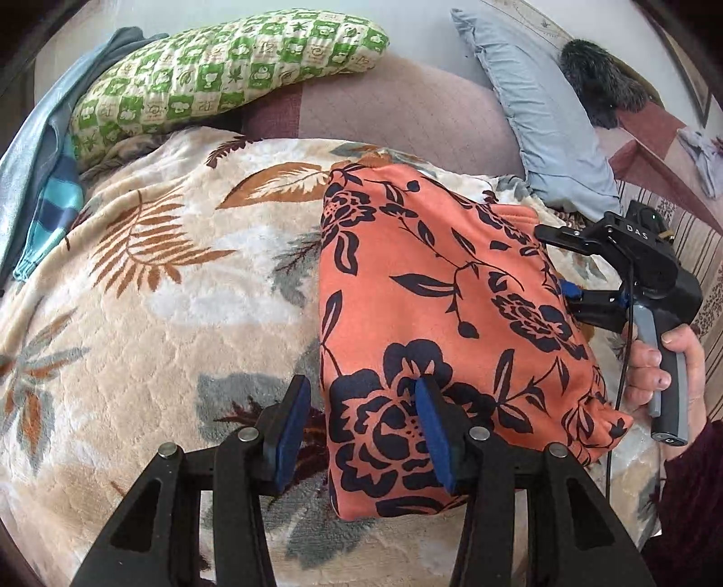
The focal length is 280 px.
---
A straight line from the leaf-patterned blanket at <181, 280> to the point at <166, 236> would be 0.066 m long.
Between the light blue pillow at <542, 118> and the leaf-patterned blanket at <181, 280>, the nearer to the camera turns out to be the leaf-patterned blanket.
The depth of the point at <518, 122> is 0.386 m.
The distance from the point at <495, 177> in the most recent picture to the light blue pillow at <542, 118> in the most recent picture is 0.174 m.
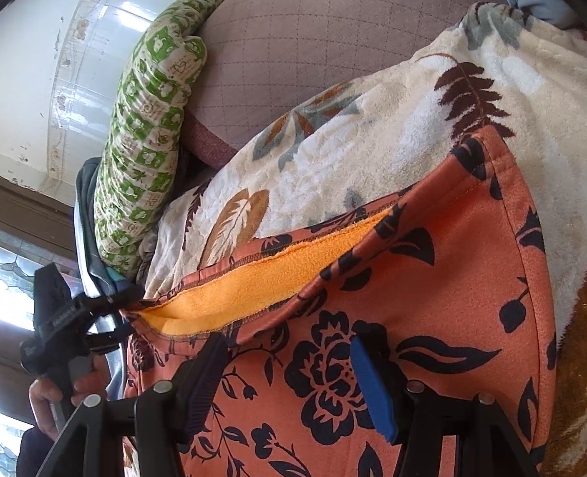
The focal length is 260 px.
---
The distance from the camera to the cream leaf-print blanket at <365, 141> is 0.199 m.
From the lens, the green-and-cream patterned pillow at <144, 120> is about 0.286 m away.
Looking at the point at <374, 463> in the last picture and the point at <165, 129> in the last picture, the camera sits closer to the point at <374, 463> in the last picture.
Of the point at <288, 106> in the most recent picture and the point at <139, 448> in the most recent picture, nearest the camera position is the point at <139, 448> in the most recent picture.
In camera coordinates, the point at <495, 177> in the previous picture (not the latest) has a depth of 0.419 m.
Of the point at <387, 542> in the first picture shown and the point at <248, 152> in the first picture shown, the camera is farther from the point at <248, 152> in the first picture shown.
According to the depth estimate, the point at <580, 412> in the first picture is 0.123 m from the camera.
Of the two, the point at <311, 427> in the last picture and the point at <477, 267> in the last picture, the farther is the point at <311, 427> in the last picture.
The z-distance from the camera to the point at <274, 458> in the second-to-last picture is 0.068 m.
